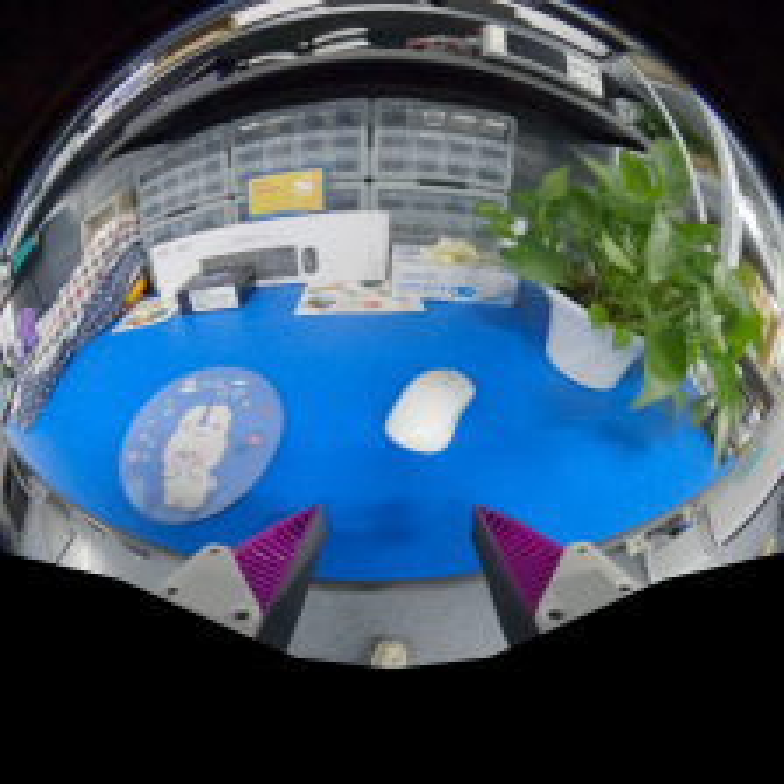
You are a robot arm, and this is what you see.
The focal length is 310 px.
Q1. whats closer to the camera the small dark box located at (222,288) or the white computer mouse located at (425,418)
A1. The white computer mouse

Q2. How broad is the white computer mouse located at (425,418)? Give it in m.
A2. 0.056 metres

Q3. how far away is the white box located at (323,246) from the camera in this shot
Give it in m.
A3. 0.506 metres

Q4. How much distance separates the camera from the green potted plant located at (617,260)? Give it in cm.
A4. 19.2 centimetres

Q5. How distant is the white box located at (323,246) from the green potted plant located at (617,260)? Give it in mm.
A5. 474 millimetres

